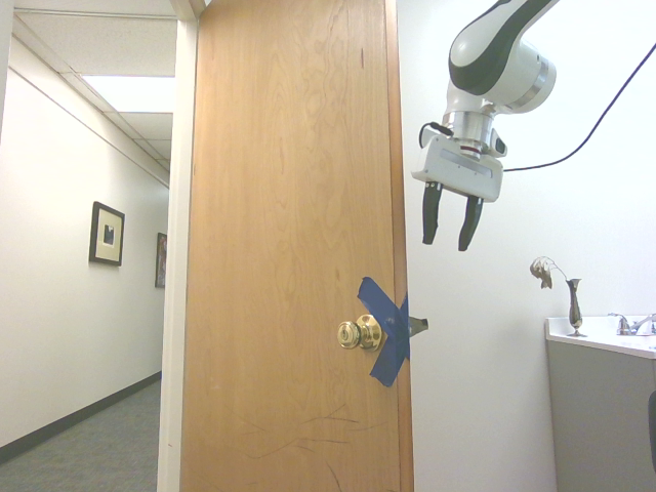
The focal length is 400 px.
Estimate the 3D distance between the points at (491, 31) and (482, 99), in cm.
13.6
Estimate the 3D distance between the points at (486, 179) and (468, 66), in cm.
22.1
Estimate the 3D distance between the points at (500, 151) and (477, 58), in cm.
20.7
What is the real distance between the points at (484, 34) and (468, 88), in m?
0.072
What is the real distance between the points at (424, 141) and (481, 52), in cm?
14.9
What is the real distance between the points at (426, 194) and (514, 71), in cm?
21.7
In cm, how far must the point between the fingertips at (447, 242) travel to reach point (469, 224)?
5.6
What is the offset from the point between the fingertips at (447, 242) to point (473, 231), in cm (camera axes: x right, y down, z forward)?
5.0, -2.0, 1.5
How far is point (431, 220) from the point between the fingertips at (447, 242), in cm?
5.9
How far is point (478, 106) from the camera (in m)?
0.667
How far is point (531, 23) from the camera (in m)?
0.531
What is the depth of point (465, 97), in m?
0.675
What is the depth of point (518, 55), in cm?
56.0
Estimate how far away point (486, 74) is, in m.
0.560
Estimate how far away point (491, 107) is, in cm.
66.6
